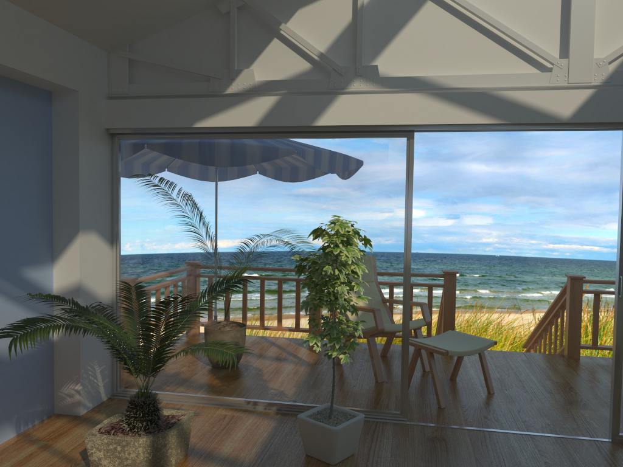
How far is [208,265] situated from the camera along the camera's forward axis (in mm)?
3923

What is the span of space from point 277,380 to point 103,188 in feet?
6.14

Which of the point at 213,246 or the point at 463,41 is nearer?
the point at 463,41

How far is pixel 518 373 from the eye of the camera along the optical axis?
4.81 meters

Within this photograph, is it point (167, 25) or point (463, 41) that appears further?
point (167, 25)

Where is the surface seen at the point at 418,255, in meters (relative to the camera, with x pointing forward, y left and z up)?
(10.05, -2.00, -0.40)

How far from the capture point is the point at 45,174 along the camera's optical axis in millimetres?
3577

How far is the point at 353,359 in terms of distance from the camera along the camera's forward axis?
12.3 ft

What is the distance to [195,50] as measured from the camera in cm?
384

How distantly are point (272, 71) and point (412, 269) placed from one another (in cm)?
692

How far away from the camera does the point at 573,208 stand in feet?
30.8

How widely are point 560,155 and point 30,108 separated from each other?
28.2 feet

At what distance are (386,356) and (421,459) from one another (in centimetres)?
75

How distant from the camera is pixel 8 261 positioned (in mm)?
3267

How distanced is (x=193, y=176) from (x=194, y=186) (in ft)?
0.25

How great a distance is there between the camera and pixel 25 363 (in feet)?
11.3

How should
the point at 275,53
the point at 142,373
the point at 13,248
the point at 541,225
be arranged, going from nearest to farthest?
the point at 142,373 → the point at 13,248 → the point at 275,53 → the point at 541,225

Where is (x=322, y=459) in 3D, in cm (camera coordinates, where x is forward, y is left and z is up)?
(308, -6, -129)

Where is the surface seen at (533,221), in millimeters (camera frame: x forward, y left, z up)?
(9630, -3958, 212)

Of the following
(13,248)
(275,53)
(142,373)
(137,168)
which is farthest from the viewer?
(137,168)

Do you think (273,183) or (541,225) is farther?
(541,225)

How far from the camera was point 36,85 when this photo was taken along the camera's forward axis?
11.3 ft

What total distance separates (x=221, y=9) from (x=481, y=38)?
176cm
